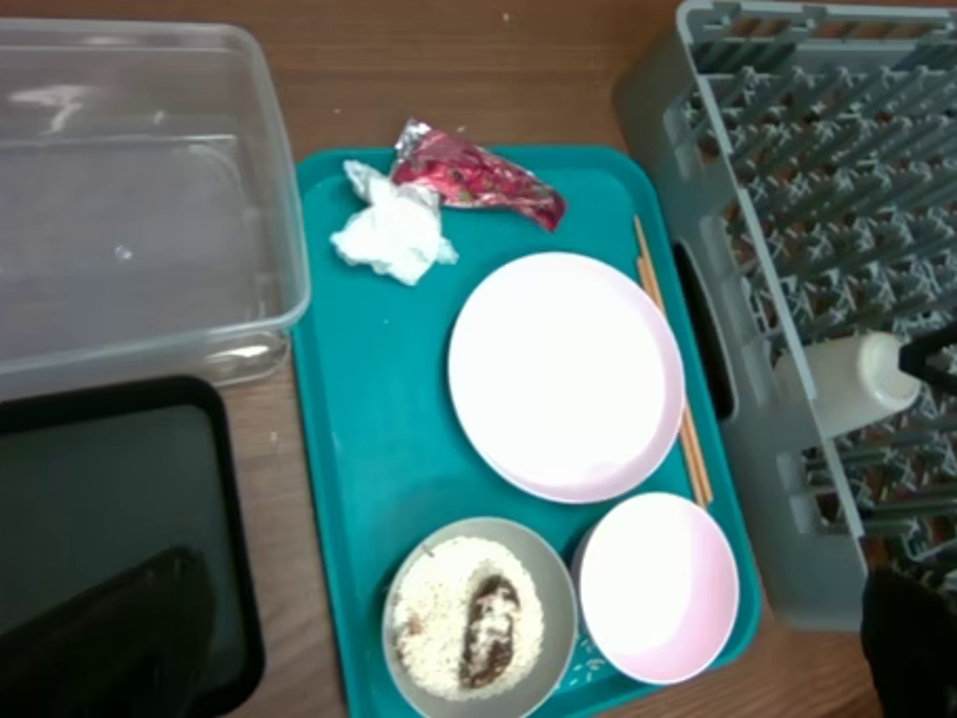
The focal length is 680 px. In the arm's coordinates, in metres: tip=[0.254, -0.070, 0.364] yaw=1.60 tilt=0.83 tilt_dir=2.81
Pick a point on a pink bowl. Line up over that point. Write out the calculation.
Pink bowl: pixel (657, 582)
Going straight down, the gripper lands at: (327, 563)
Offset right in the picture ≈ 0.225 m
Offset up in the picture ≈ -0.012 m
Picture right, in the arm's axes = (cos(yaw), sin(yaw)) = (cos(1.60), sin(1.60)) = (-0.029, 1.000)
Picture up, in the arm's axes = (-sin(yaw), cos(yaw)) = (-1.000, -0.029)
Move = offset right × picture right + offset up × picture up = 0.225 × (-0.029, 1.000) + (-0.012) × (-1.000, -0.029) = (0.005, 0.225) m
Goal = tip + move = (0.254, -0.070) + (0.005, 0.225) = (0.259, 0.155) m
Length of the move = √(0.005² + 0.225²) = 0.225 m
Lined up before moving (within 0.02 m)? 0.225 ≥ 0.02, so no
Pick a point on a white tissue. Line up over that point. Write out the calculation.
White tissue: pixel (387, 238)
Going straight down, the gripper lands at: (327, 563)
Offset right in the picture ≈ 0.017 m
Offset up in the picture ≈ 0.214 m
Picture right, in the arm's axes = (cos(yaw), sin(yaw)) = (cos(1.60), sin(1.60)) = (-0.029, 1.000)
Picture up, in the arm's axes = (-sin(yaw), cos(yaw)) = (-1.000, -0.029)
Move = offset right × picture right + offset up × picture up = 0.017 × (-0.029, 1.000) + 0.214 × (-1.000, -0.029) = (-0.214, 0.011) m
Goal = tip + move = (0.254, -0.070) + (-0.214, 0.011) = (0.040, -0.059) m
Length of the move = √((-0.214)² + 0.011²) = 0.214 m
Lined up before moving (within 0.02 m)? 0.214 ≥ 0.02, so no
